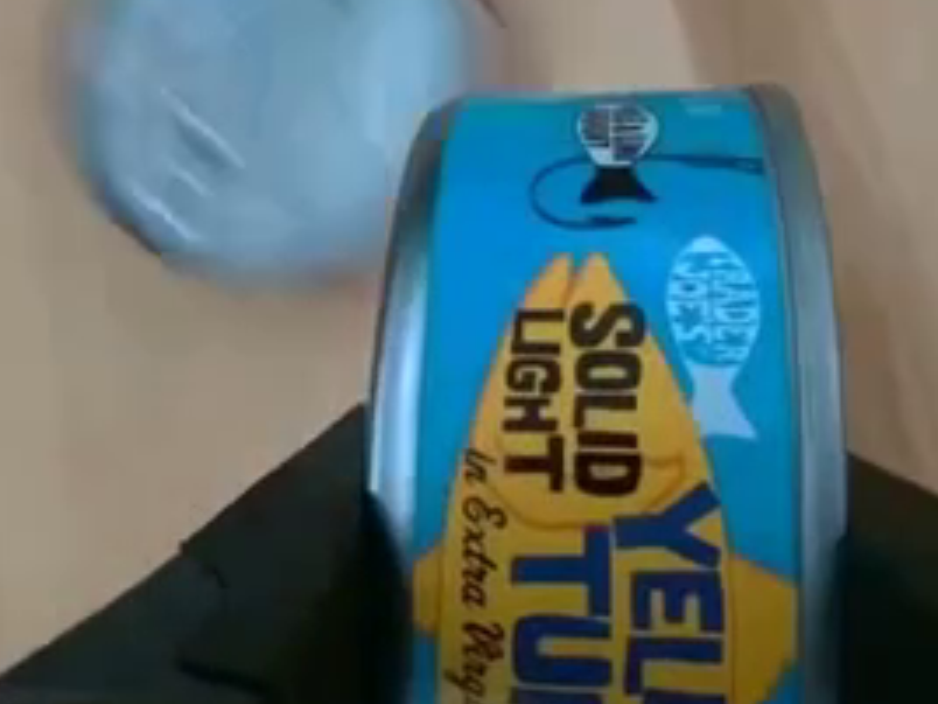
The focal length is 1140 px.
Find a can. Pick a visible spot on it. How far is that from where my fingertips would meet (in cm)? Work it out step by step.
Where the fingertips would meet: pixel (555, 477), depth ≈ 11.0 cm
Can: pixel (607, 429), depth ≈ 8.1 cm
Forward = object depth - fingertip depth = 8.1 - 11.0 = -2.9 cm
Right of the fingertips ≈ 0.1 cm
Down from the fingertips ≈ -0.8 cm
Total distance = sqrt(forward^2 + right^2 + down^2) = sqrt((-2.9)^2 + 0.1^2 + (-0.8)^2) = 3.0 cm
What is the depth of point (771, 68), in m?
0.21
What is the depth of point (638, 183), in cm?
9.0
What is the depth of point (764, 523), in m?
0.08
